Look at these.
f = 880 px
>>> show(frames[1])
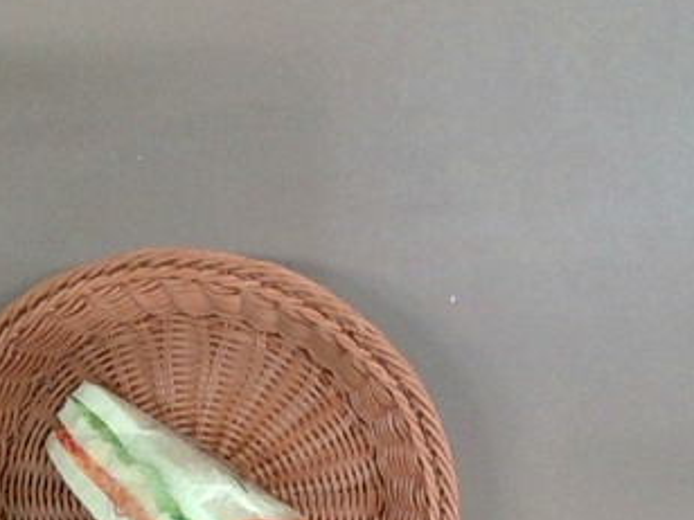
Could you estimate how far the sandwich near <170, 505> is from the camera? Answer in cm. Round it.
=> 40cm
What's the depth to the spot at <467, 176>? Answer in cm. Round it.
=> 50cm
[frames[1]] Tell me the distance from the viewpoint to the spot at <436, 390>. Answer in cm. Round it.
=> 50cm
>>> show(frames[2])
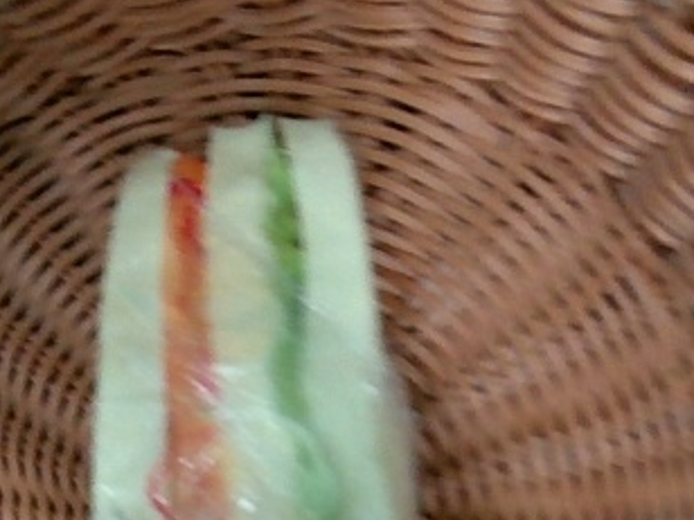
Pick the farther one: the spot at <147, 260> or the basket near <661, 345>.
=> The basket near <661, 345>
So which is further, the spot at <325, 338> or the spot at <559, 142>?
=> The spot at <559, 142>
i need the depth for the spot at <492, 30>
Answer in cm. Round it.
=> 18cm
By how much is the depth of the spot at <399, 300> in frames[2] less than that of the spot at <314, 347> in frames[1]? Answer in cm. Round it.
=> 27cm
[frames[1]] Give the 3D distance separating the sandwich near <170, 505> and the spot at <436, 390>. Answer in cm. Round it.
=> 17cm
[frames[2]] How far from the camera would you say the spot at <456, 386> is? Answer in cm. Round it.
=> 20cm
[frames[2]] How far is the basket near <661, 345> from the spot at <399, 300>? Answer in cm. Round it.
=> 6cm
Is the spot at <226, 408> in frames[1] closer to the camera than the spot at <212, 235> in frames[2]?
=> No
